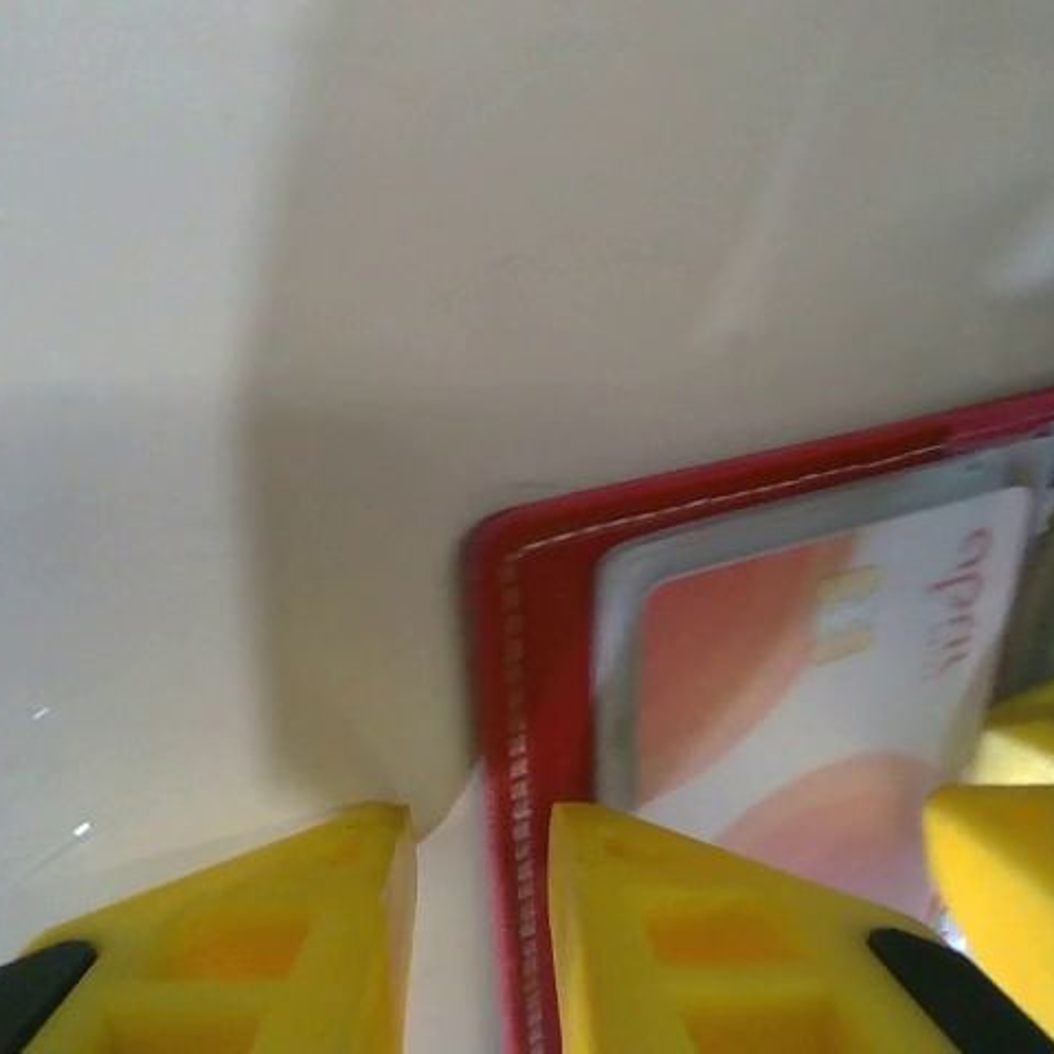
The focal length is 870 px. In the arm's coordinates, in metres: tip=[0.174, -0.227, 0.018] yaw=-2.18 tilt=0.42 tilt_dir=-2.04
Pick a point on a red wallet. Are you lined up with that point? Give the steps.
Red wallet: pixel (536, 554)
Where the gripper would land: (480, 847)
Gap right in the picture ≈ 0.007 m
Gap up in the picture ≈ 0.034 m
Picture right, in the arm's axes = (cos(yaw), sin(yaw)) = (cos(-2.18), sin(-2.18)) = (-0.572, -0.820)
Picture up, in the arm's axes = (-sin(yaw), cos(yaw)) = (0.820, -0.572)
Move = gap right × picture right + gap up × picture up = 0.007 × (-0.572, -0.820) + 0.034 × (0.820, -0.572) = (0.024, -0.025) m
Target = tip + move = (0.174, -0.227) + (0.024, -0.025) = (0.198, -0.252) m
Distance to move = √(0.024² + (-0.025)²) = 0.035 m
Lined up (within 0.02 m)? 0.035 ≥ 0.02, so no
